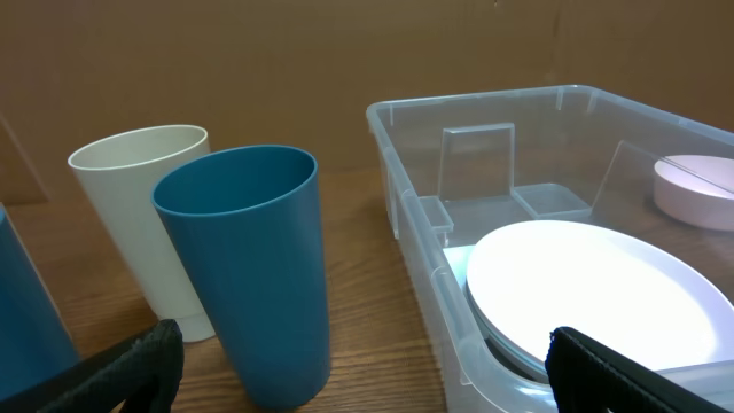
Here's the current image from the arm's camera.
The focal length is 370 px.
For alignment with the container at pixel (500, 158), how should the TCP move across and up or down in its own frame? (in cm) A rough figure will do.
right by 17 cm, then down by 8 cm
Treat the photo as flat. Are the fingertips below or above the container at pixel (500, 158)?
below
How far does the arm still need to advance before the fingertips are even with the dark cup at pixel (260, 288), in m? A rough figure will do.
roughly 0.09 m
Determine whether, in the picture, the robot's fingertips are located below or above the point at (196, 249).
below
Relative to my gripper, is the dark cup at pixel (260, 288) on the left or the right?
left
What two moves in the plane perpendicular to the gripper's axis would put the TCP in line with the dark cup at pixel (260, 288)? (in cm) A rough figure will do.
left by 6 cm, then down by 5 cm
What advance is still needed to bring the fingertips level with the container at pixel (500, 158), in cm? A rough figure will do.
roughly 39 cm
